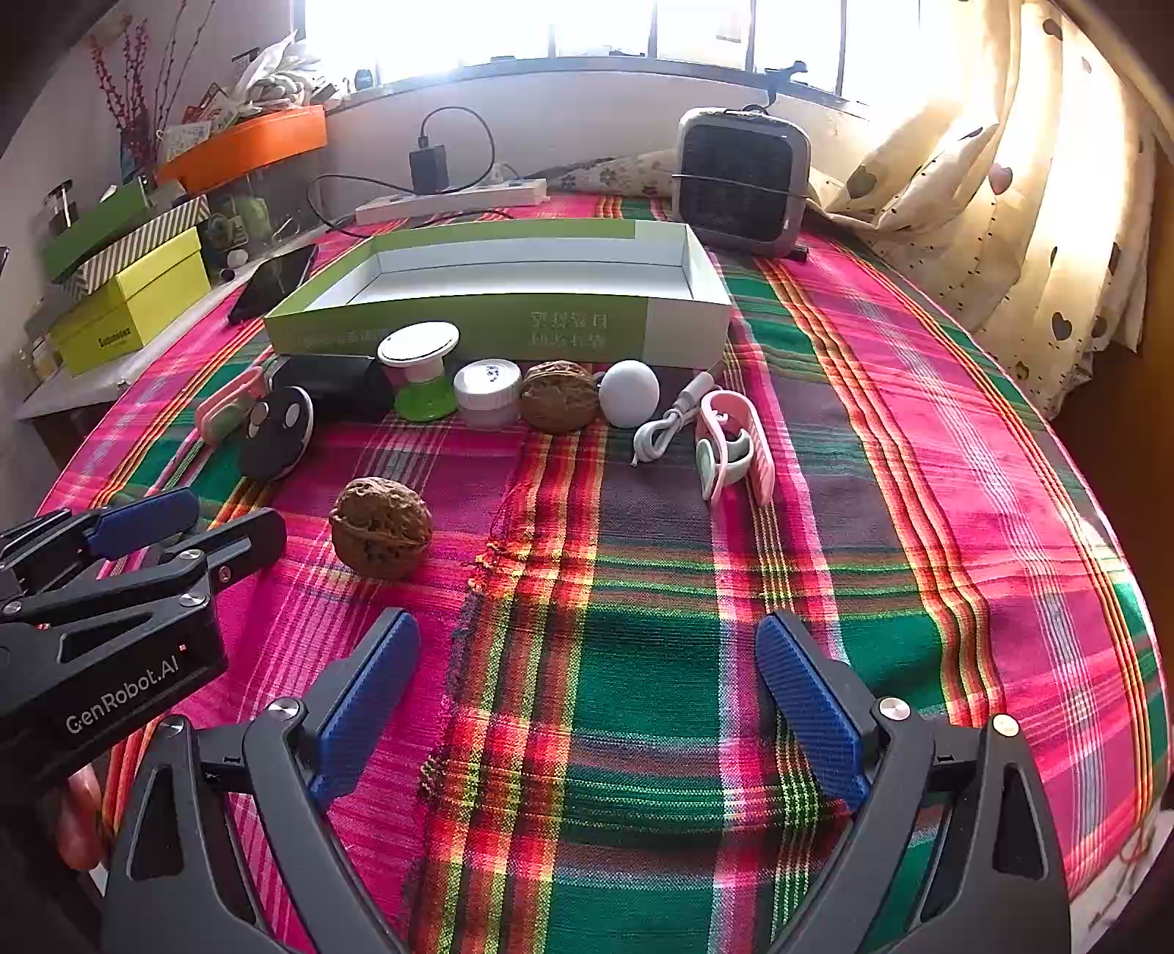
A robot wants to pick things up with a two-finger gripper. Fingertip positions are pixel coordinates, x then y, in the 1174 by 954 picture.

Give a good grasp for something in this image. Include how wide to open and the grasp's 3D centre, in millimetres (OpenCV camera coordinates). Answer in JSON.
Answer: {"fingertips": [[361, 621], [418, 489]], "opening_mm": 50, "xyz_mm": [-58, 17, 126]}

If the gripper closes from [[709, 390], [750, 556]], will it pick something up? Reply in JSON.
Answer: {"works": false, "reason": "blocked"}

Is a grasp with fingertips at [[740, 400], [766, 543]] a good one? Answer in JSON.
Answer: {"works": true}

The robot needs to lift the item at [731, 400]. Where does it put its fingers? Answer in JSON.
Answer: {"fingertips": [[664, 481], [776, 439]]}

